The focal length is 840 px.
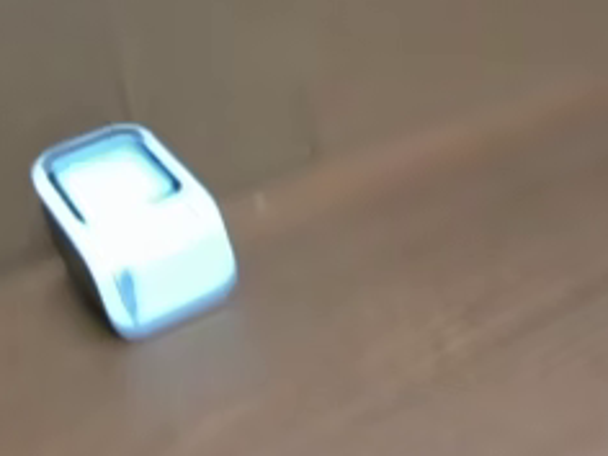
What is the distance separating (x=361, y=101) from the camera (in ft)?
2.318

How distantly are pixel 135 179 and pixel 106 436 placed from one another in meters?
0.179

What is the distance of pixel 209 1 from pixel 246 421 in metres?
0.336

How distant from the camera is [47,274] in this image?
23.70 inches

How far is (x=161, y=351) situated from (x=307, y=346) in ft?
0.284

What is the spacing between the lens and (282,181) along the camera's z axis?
2.228ft

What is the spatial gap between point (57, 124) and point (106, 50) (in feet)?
0.217

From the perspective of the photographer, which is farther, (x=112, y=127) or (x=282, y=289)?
(x=112, y=127)

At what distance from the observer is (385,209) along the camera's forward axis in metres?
0.600

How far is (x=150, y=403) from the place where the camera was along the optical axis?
44.3 cm

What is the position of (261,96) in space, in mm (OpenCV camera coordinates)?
(-36, -104, 666)

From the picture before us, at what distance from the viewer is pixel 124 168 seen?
0.540m

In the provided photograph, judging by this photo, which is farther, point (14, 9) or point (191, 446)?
point (14, 9)

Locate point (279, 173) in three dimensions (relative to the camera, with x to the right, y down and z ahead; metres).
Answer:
(-0.023, -0.044, 0.690)

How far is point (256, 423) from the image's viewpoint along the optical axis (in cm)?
41.6

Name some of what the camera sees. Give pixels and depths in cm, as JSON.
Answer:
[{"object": "scanner", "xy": [132, 233], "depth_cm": 49.4}]

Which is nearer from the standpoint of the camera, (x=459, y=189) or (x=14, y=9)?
(x=14, y=9)

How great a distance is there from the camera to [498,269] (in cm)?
50.7
